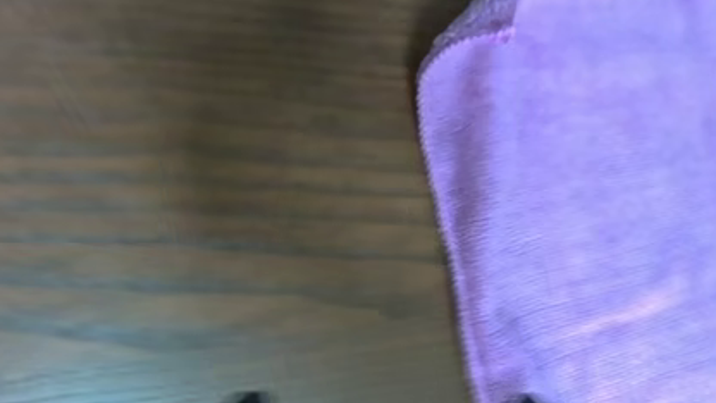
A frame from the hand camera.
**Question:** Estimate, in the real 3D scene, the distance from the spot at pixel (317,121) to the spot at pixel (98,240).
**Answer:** Roughly 8.6 cm.

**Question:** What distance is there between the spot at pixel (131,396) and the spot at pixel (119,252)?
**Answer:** Roughly 4.9 cm.

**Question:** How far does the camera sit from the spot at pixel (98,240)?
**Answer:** Roughly 18.8 cm.

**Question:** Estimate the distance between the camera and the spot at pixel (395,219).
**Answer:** Roughly 21.9 cm.

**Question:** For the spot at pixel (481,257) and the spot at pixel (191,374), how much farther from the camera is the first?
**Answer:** Roughly 3.1 cm.

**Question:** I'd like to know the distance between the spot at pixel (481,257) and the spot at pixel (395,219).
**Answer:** Roughly 4.0 cm.

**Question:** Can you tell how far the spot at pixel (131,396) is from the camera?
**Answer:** Roughly 18.9 cm.

